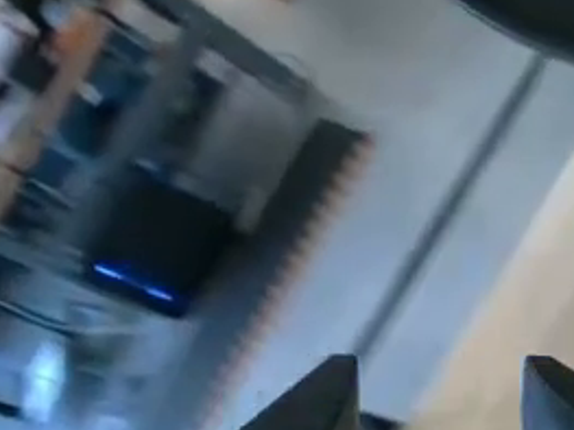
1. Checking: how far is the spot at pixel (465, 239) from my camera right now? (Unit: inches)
75.9 inches
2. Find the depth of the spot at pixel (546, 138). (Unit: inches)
73.4 inches
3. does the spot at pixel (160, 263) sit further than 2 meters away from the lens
yes
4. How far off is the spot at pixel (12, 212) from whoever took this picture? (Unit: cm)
316.5 centimeters
